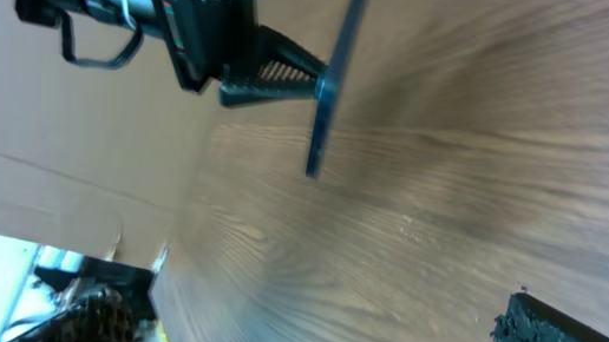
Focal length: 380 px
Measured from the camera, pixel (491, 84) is 11.9 inches away.
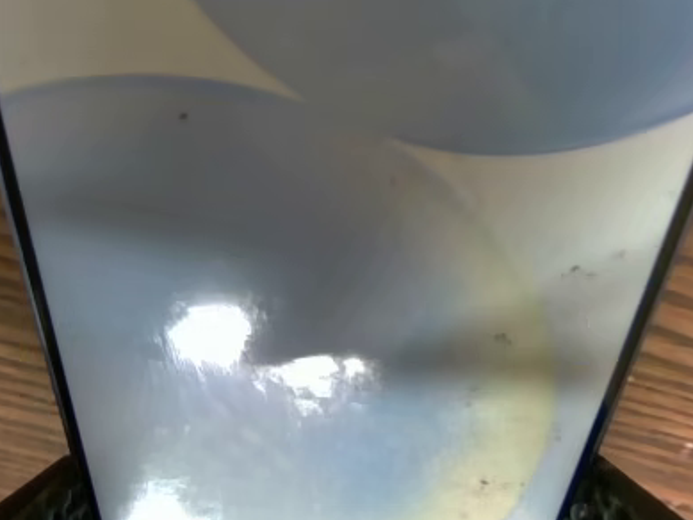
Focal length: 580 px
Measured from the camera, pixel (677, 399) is 3.7 inches away.
